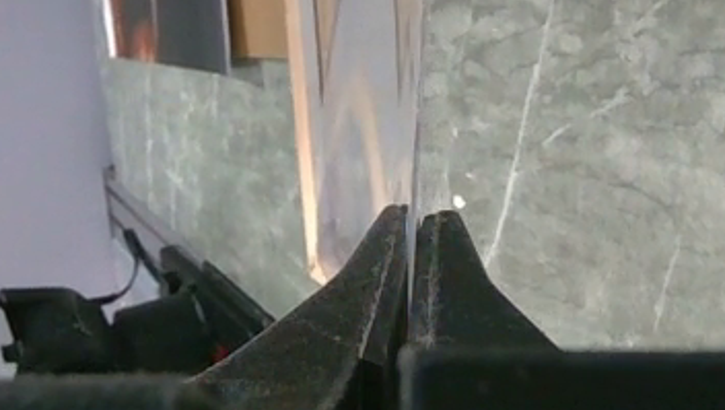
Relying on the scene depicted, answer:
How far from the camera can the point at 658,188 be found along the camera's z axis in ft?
0.853

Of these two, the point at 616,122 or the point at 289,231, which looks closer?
the point at 616,122

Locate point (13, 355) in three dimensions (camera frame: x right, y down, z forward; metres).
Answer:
(-0.213, 0.091, 0.587)

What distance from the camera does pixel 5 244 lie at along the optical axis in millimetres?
888

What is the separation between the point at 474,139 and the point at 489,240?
4.0cm

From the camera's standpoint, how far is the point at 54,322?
61.0 centimetres

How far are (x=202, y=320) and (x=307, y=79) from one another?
0.925 ft

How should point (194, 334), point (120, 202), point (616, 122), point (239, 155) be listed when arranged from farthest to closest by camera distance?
point (120, 202) → point (194, 334) → point (239, 155) → point (616, 122)

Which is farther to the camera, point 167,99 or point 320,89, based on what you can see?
point 167,99

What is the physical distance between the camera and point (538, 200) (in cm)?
31.4

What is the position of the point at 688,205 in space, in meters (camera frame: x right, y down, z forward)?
(0.095, 0.000, 0.251)

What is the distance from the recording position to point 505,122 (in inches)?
12.59

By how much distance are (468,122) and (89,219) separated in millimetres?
662

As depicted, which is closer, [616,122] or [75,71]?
[616,122]

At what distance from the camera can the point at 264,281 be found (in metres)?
0.584

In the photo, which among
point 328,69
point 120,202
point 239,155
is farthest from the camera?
point 120,202

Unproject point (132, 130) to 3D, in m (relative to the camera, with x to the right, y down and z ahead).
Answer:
(-0.196, -0.066, 0.796)

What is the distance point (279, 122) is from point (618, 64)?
0.275 metres

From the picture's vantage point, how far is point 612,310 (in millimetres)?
292

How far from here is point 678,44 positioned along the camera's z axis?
24.0 cm

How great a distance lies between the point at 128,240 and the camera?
0.869 meters

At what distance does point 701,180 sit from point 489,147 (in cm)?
10.1
